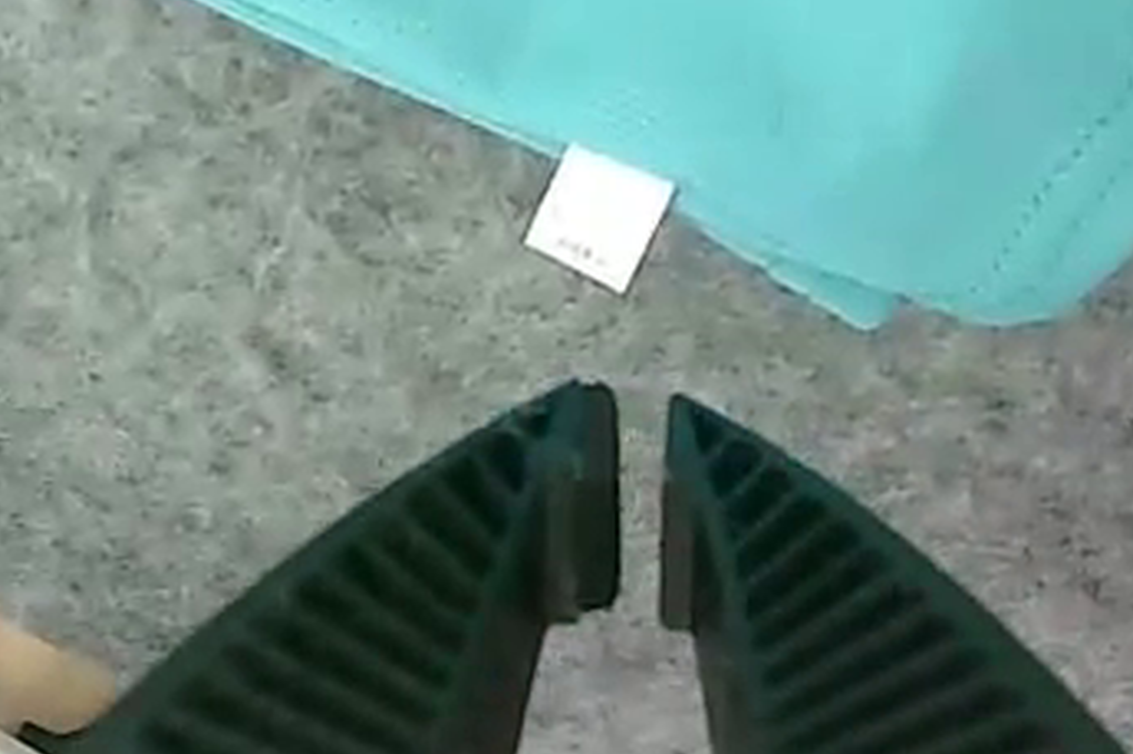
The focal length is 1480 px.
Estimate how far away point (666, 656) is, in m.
0.243
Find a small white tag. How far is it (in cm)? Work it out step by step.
Position in the image: (601, 218)
Endpoints: (548, 190), (651, 241)
Span in pixels = sqrt((651 - 548)^2 + (241 - 190)^2) = 115 px
Physical span: about 1.6 cm
Distance from the camera = focal length * physical span / span in pixels = 1480 * 1.6 / 115 = 20.6 cm
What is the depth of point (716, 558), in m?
0.111
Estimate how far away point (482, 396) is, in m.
0.220
